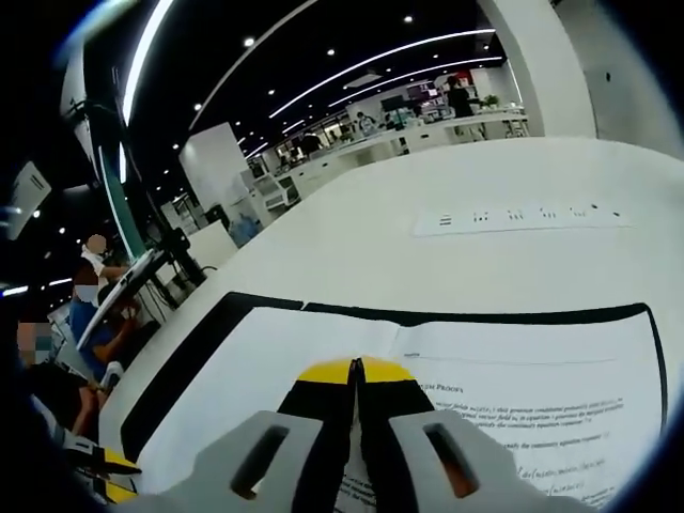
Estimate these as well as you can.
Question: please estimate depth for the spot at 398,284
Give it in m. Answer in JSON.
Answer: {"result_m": 0.192}

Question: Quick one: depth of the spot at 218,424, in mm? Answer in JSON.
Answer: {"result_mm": 117}

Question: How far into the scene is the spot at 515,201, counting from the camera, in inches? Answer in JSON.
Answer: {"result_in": 8.8}

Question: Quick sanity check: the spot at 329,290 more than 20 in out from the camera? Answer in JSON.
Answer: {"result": false}

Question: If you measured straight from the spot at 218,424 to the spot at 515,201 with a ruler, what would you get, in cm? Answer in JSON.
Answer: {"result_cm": 38.6}

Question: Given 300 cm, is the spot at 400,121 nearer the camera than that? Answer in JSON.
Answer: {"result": false}

